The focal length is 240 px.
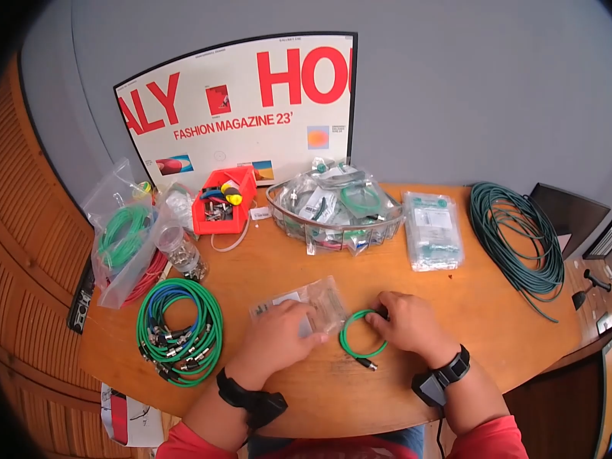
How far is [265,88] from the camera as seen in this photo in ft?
1.414

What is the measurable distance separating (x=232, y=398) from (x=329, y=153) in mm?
547

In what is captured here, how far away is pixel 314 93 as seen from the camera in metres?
0.441

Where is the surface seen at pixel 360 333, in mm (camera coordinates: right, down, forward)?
(93, 184, 379)

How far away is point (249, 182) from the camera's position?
0.555 meters

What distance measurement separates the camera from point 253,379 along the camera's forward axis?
0.265 meters

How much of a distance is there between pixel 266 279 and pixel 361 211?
234 millimetres

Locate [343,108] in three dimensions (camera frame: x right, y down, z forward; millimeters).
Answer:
(78, -267, 465)

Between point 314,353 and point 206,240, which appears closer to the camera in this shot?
point 314,353

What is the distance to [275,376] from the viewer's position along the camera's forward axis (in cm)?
34.2

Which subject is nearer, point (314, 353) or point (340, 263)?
point (314, 353)

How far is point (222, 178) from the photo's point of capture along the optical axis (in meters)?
0.599

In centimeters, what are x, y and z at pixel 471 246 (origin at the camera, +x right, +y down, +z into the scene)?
(41.1, 4.1, 48.2)

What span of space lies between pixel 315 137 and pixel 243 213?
244 mm

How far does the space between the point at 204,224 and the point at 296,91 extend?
0.356 meters

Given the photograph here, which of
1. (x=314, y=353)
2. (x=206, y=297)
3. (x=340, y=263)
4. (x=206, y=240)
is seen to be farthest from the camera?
(x=206, y=240)

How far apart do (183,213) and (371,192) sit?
459 mm

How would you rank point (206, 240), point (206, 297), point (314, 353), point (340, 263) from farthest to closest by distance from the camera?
1. point (206, 240)
2. point (340, 263)
3. point (206, 297)
4. point (314, 353)

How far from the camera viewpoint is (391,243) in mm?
505

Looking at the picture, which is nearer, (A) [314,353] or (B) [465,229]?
(A) [314,353]

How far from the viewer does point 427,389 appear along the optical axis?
23.7cm

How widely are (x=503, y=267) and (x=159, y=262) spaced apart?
0.826m

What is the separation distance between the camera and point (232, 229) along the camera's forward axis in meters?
0.492
